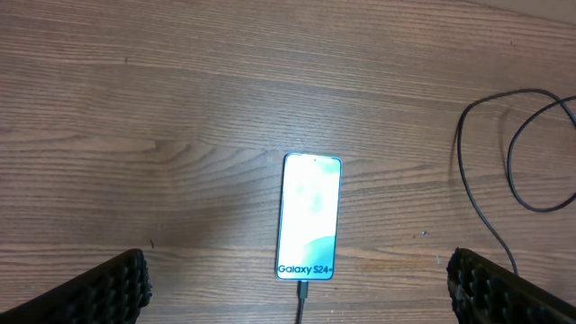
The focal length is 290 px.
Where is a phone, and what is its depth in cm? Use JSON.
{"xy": [312, 171], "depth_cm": 37.4}
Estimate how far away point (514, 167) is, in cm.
45.5
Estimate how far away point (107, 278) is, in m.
0.07
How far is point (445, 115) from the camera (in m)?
0.43
